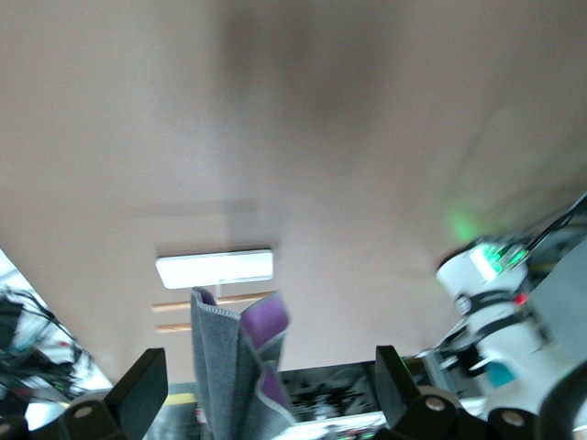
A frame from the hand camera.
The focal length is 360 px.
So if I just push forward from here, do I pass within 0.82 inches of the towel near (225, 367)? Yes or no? No
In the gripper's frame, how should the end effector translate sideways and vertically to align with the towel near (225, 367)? Left: 1.2 inches, down: 1.3 inches
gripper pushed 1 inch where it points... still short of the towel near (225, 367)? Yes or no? Yes
